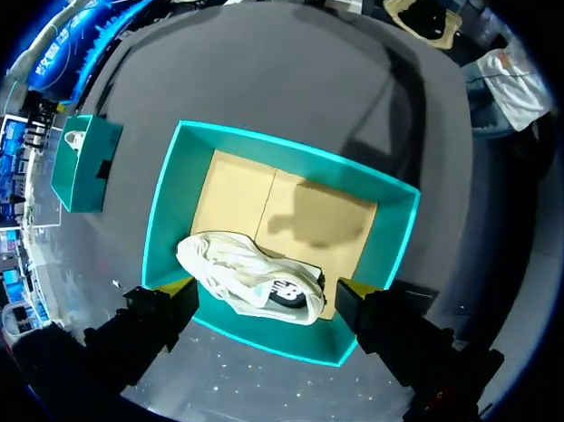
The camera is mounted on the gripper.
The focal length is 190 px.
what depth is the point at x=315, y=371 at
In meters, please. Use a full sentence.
Measured from the camera, the point at x=315, y=371 is 0.365 meters away.
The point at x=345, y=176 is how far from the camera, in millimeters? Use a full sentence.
The distance from the camera to the point at x=345, y=176 is 271 millimeters.
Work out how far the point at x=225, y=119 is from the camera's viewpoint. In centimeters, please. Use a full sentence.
The estimated depth of the point at x=225, y=119 from the camera is 38.5 centimeters.
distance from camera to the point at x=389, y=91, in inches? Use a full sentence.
Looking through the camera, the point at x=389, y=91 is about 13.6 inches away.
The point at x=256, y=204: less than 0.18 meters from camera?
nope
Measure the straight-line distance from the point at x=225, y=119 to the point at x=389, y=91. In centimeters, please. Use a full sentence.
Measured in 3D, the distance from the point at x=225, y=119 to the point at x=389, y=91 is 40.1 centimeters.
